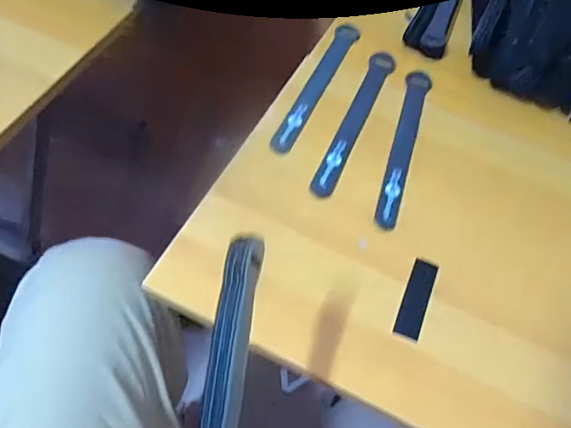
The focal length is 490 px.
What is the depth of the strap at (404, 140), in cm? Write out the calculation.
Edges: (420, 72), (384, 229)
Real span: about 14.9 cm
Span in the image = sqrt((420 - 384)^2 + (229 - 72)^2) = 161 px
Distance = focal length * real span / span in the image = 490 * 14.9 / 161 = 45.3 cm
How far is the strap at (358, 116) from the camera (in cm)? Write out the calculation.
Edges: (387, 54), (316, 196)
Real span: about 15.2 cm
Span in the image = sqrt((387 - 316)^2 + (196 - 54)^2) = 159 px
Distance = focal length * real span / span in the image = 490 * 15.2 / 159 = 46.8 cm
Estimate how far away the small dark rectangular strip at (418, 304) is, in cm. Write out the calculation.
Edges: (426, 261), (404, 337)
Real span: about 6.1 cm
Span in the image = sqrt((426 - 404)^2 + (337 - 261)^2) = 79 px
Distance = focal length * real span / span in the image = 490 * 6.1 / 79 = 37.8 cm
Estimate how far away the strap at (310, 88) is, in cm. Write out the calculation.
Edges: (352, 25), (275, 151)
Real span: about 14.8 cm
Span in the image = sqrt((352 - 275)^2 + (151 - 25)^2) = 148 px
Distance = focal length * real span / span in the image = 490 * 14.8 / 148 = 49.0 cm
